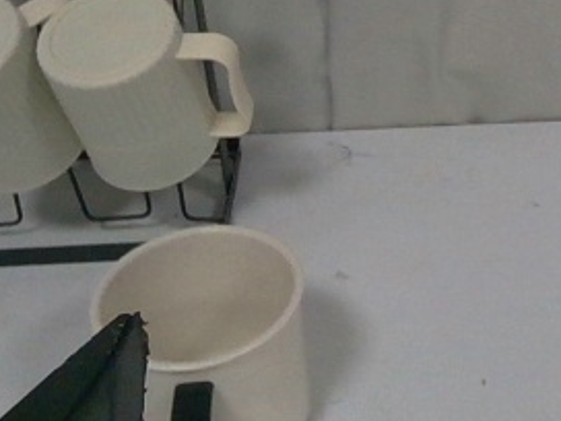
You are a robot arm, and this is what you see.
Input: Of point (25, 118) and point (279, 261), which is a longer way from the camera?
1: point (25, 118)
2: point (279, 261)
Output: 1: point (25, 118)
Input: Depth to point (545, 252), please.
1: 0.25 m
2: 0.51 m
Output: 2: 0.51 m
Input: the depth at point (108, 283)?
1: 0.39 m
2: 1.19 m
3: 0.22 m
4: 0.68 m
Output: 1: 0.39 m
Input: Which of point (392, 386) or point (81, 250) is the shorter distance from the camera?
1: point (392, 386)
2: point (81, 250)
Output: 1: point (392, 386)
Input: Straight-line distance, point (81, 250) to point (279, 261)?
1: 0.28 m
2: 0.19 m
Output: 2: 0.19 m
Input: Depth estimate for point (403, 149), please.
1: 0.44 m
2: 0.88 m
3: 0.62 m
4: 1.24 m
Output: 3: 0.62 m
